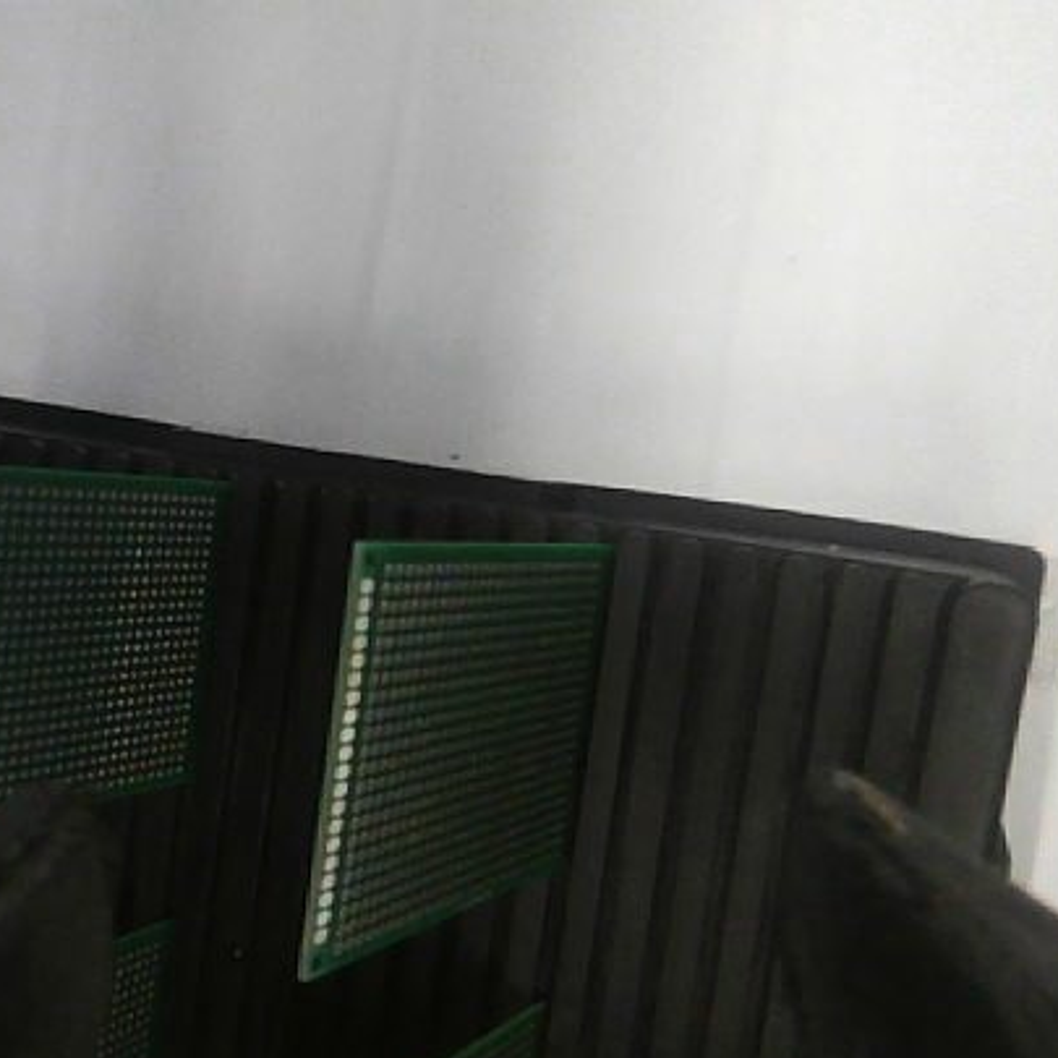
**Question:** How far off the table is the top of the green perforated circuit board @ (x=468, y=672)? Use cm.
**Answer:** 10.1 cm

